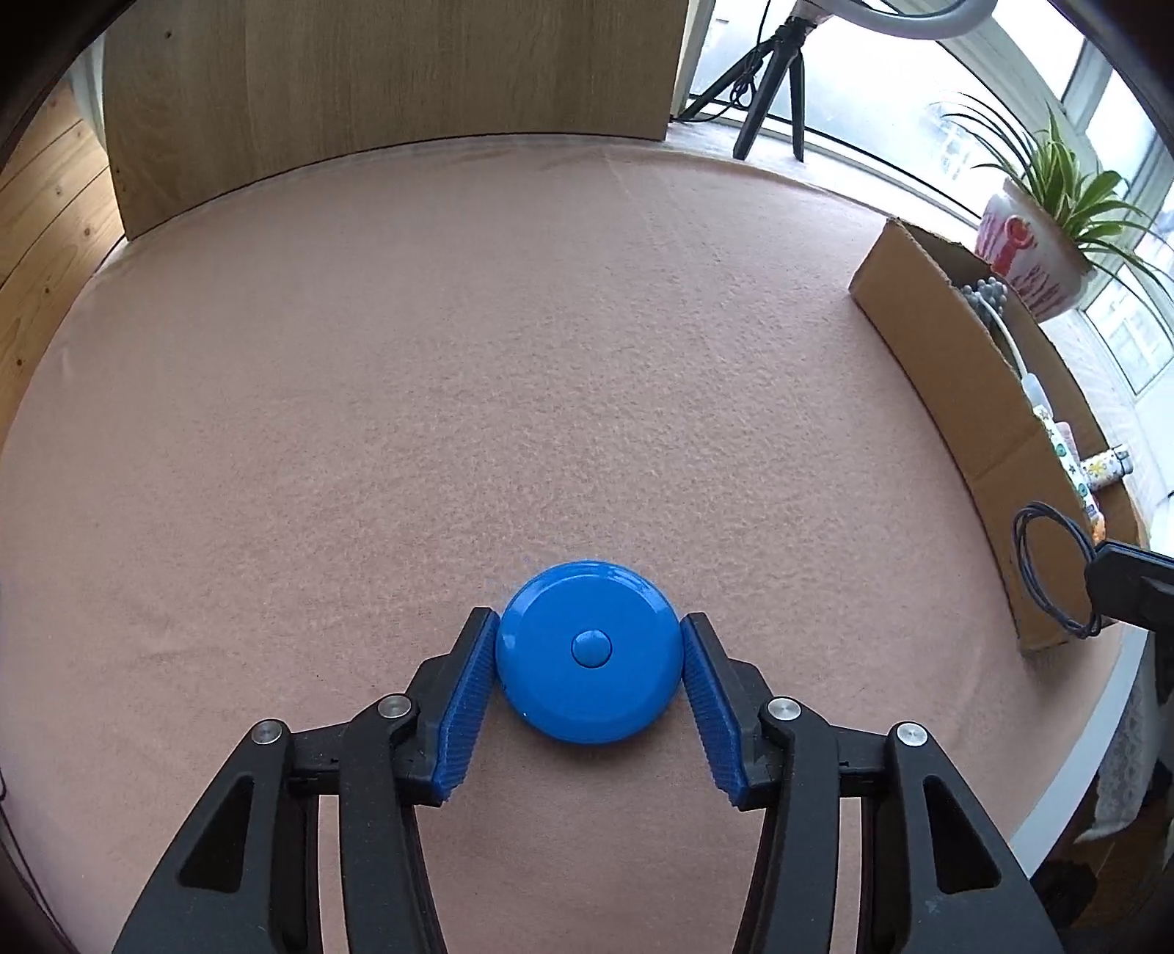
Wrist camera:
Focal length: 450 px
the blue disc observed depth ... 10.6 cm
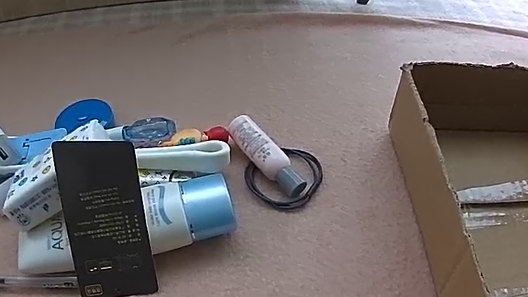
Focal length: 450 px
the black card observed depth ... 25.2 cm
